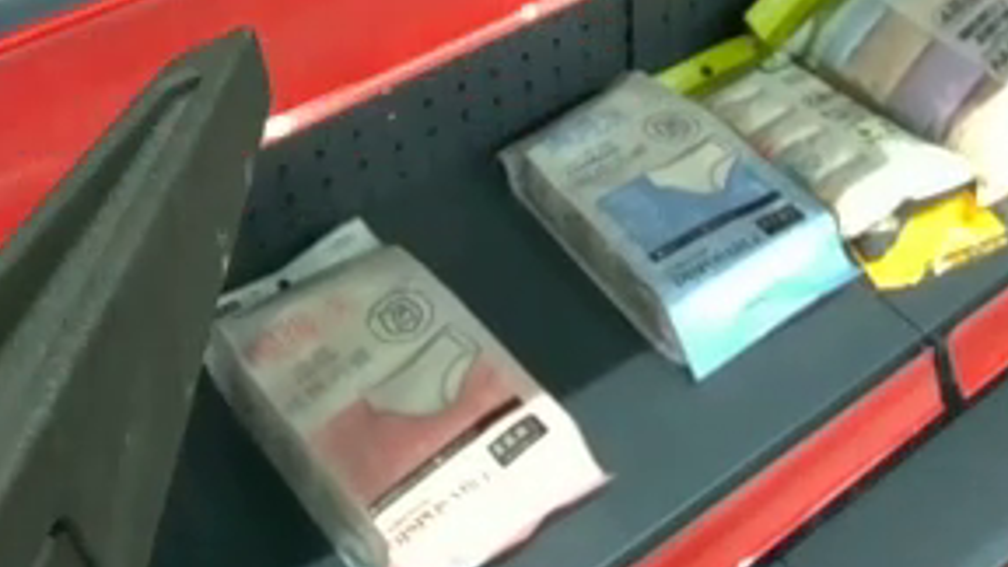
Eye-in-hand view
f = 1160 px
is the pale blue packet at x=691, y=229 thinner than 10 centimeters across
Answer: no
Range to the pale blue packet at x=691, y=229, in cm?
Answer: approx. 68.3 centimeters
